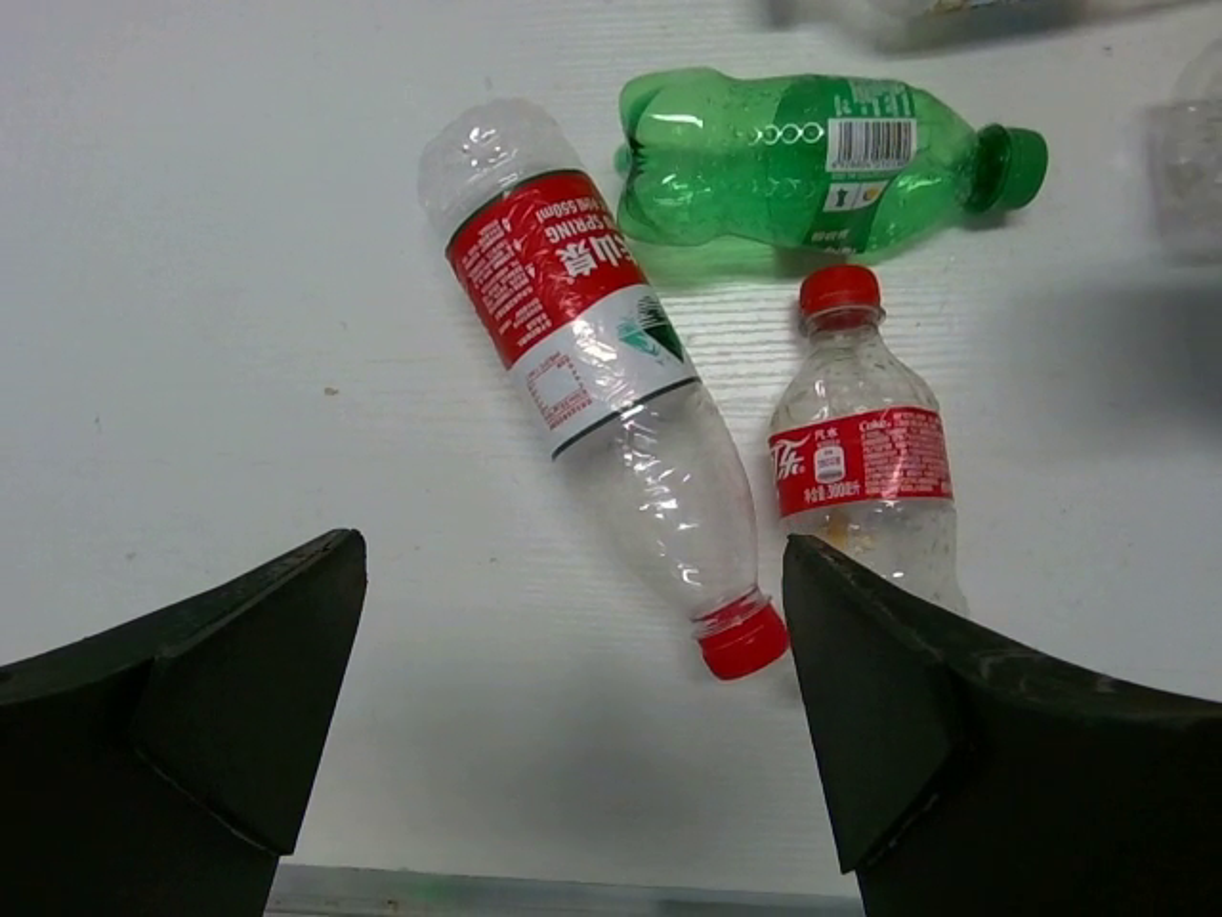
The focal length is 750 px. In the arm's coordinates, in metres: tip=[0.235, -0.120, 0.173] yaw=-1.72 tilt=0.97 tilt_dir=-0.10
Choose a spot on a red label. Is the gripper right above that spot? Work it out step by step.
Red label: pixel (881, 453)
Spot straight below the gripper: (610, 538)
Gap right in the picture ≈ 0.092 m
Gap up in the picture ≈ 0.029 m
Picture right, in the arm's axes = (cos(yaw), sin(yaw)) = (cos(-1.72), sin(-1.72)) = (-0.149, -0.989)
Picture up, in the arm's axes = (-sin(yaw), cos(yaw)) = (0.989, -0.149)
Move = gap right × picture right + gap up × picture up = 0.092 × (-0.149, -0.989) + 0.029 × (0.989, -0.149) = (0.015, -0.095) m
Target = tip + move = (0.235, -0.120) + (0.015, -0.095) = (0.250, -0.215) m
Length of the move = √(0.015² + (-0.095)²) = 0.096 m
Lined up (within 0.02 m)? 0.096 ≥ 0.02, so no
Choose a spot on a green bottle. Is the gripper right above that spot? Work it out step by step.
Green bottle: pixel (825, 163)
Spot straight below the gripper: (610, 538)
Gap right in the picture ≈ 0.075 m
Gap up in the picture ≈ 0.128 m
Picture right, in the arm's axes = (cos(yaw), sin(yaw)) = (cos(-1.72), sin(-1.72)) = (-0.149, -0.989)
Picture up, in the arm's axes = (-sin(yaw), cos(yaw)) = (0.989, -0.149)
Move = gap right × picture right + gap up × picture up = 0.075 × (-0.149, -0.989) + 0.128 × (0.989, -0.149) = (0.115, -0.093) m
Target = tip + move = (0.235, -0.120) + (0.115, -0.093) = (0.350, -0.213) m
Length of the move = √(0.115² + (-0.093)²) = 0.148 m
Lined up (within 0.02 m)? 0.148 ≥ 0.02, so no
